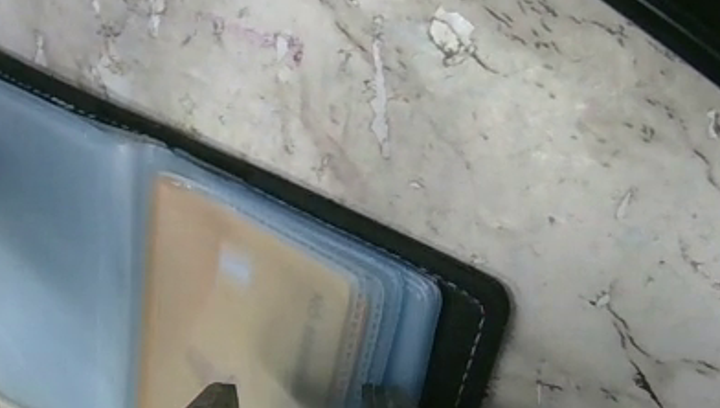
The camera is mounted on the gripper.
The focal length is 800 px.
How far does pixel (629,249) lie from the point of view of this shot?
About 12.3 cm
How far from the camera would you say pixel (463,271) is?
About 13.8 cm
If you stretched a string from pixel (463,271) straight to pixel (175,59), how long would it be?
About 7.5 cm
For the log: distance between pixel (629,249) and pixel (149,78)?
About 10.5 cm
